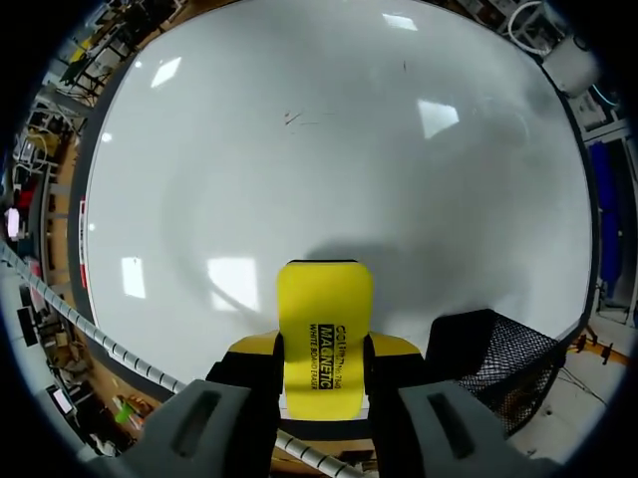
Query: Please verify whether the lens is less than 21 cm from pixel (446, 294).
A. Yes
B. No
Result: A
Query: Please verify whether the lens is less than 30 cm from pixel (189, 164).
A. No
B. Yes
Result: B
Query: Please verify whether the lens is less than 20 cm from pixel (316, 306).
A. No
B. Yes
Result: B
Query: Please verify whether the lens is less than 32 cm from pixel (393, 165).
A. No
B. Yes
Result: B
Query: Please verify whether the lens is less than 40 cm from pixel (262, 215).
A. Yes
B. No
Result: A
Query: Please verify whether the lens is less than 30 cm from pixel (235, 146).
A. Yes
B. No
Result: A
